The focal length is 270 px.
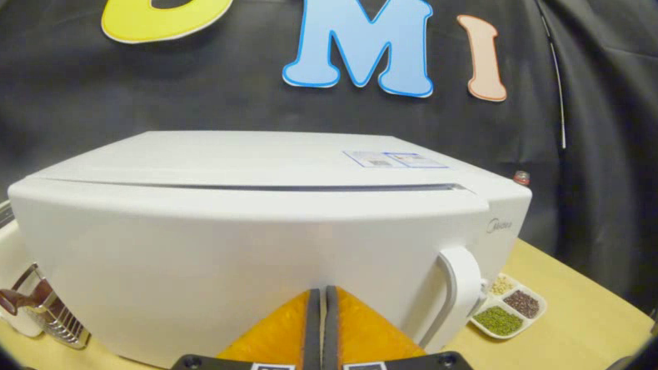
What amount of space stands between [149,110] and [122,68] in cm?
12.4

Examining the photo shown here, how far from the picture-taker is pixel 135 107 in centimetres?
39.8

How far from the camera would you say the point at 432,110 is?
59.5cm

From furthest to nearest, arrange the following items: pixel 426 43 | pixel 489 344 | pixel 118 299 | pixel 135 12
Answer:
pixel 426 43, pixel 135 12, pixel 489 344, pixel 118 299

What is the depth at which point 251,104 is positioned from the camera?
1.592 ft

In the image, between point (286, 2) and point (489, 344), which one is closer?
point (489, 344)

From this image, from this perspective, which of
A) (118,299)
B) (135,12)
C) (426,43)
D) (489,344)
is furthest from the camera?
(426,43)

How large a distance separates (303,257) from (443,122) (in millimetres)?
602

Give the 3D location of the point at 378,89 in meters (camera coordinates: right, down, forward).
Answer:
(0.112, -0.239, 0.549)

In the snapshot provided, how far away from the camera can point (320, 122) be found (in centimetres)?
53.7

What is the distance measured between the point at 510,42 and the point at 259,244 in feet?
3.258

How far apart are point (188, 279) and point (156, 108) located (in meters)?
0.444

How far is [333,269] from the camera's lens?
0.146 meters

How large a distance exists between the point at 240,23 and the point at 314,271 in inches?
20.72

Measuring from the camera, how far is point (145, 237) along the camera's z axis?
4.63 inches

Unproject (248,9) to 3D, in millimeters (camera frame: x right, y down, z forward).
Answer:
(-161, -401, 411)

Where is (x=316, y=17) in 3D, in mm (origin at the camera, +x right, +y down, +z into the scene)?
(-24, -400, 460)

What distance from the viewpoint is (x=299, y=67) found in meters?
0.488

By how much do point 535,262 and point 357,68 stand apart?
25.88 inches

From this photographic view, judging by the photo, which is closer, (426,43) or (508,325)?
(508,325)

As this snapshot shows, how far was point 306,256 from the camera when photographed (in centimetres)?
13.9

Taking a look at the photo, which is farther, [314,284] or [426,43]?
[426,43]

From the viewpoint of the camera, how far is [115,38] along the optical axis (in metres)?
0.318
